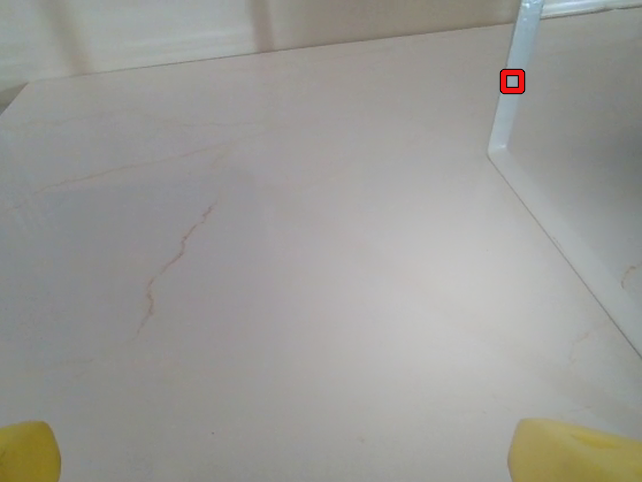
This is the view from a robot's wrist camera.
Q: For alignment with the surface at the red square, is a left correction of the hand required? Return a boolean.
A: False
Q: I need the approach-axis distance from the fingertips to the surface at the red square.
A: Depth-wise, along the approach, the surface at the red square lies in front of the fingers by 18.6 cm.
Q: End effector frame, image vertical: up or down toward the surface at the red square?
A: For pointing at the surface at the red square, the required shift in the wrist image is up.
